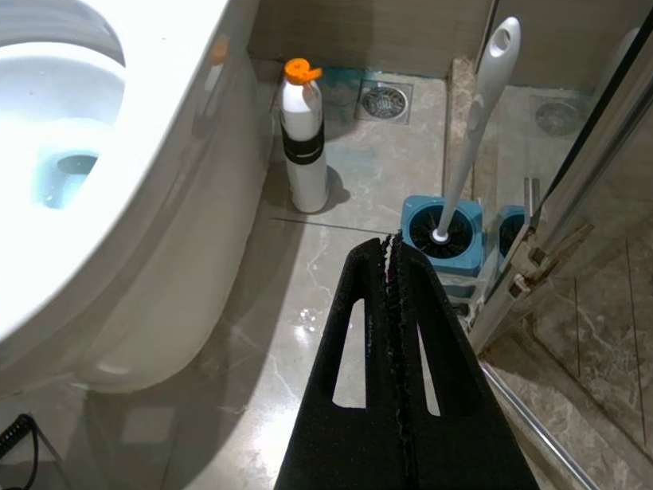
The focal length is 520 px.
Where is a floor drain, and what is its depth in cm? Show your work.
Location: (383, 103)
Edge pixels: (361, 102), (405, 102)
Size in the image = 405 - 361 = 44 px
True size ≈ 8.3 cm
Distance from the camera = focal length · true size / size in the image = 520 · 8.3 / 44 = 98.1 cm
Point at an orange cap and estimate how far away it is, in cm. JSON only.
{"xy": [298, 68], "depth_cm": 63.3}
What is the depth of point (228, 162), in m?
0.720
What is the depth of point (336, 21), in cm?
91.7
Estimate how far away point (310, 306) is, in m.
0.786
